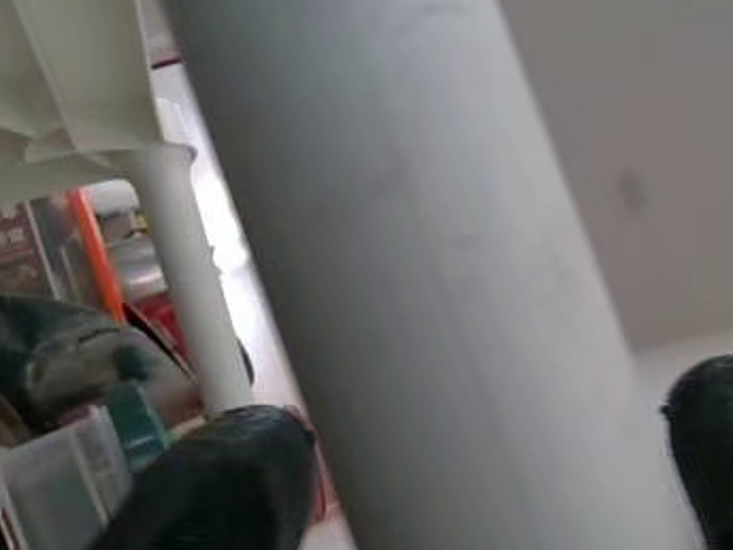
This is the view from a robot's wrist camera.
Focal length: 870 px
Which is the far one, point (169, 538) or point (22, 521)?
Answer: point (22, 521)
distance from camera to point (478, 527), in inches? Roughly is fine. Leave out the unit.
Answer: 3
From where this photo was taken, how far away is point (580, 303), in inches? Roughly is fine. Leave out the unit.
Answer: 3
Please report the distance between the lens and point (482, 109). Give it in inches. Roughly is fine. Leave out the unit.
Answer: 3
